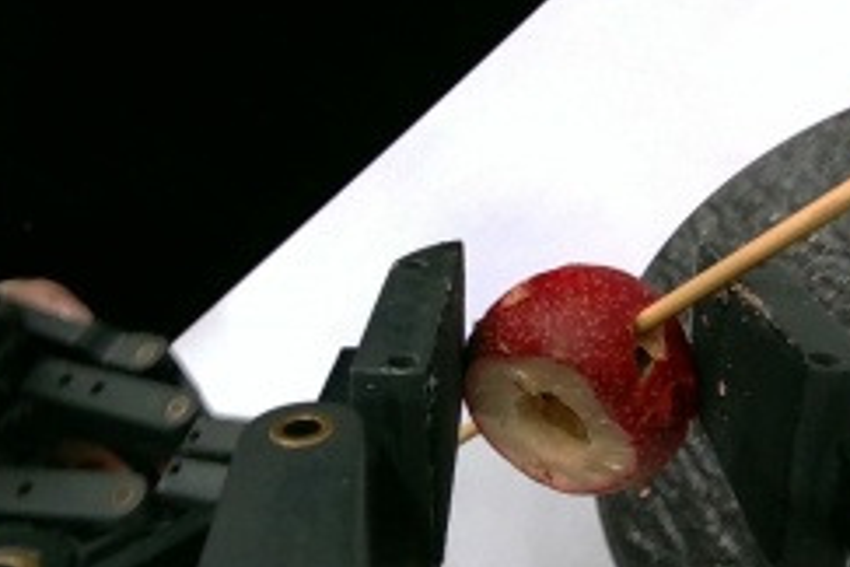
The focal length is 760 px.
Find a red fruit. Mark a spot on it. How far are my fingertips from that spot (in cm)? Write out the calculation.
Where the fingertips would meet: pixel (583, 309), depth ≈ 11.2 cm
Red fruit: pixel (578, 383), depth ≈ 8.6 cm
Forward = object depth - fingertip depth = 8.6 - 11.2 = -2.6 cm
Right of the fingertips ≈ -0.3 cm
Down from the fingertips ≈ 0.7 cm
Straight-line distance = √(forward² + right² + down²) = √((-2.6)² + (-0.3)² + 0.7²) = 2.7 cm
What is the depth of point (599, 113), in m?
0.403
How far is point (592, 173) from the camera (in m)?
0.369
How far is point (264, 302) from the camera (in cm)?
48.0
